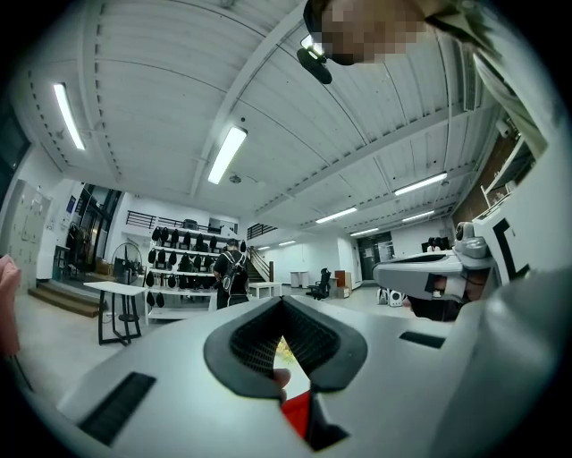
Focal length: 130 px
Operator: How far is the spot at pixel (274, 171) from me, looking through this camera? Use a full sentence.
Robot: In this image, the depth of the spot at pixel (274, 171) is roughly 2.41 m.
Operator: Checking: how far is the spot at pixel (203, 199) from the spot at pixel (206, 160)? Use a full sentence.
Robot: From the spot at pixel (203, 199) to the spot at pixel (206, 160) it is 1.71 m.
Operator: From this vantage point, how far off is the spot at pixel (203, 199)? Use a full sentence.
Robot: The image puts the spot at pixel (203, 199) at a depth of 3.20 m.
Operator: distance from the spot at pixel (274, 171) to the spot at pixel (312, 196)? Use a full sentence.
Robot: The Euclidean distance from the spot at pixel (274, 171) to the spot at pixel (312, 196) measures 1.19 m.
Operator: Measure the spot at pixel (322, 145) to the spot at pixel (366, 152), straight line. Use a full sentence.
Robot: The distance from the spot at pixel (322, 145) to the spot at pixel (366, 152) is 0.72 m.
